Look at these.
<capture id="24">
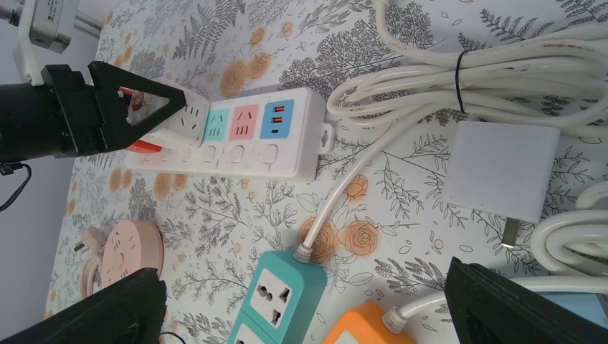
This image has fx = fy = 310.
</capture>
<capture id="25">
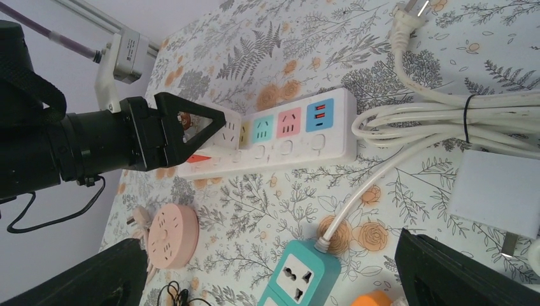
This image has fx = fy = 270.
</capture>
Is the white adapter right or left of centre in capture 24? Left
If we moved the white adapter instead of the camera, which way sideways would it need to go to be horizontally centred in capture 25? Left
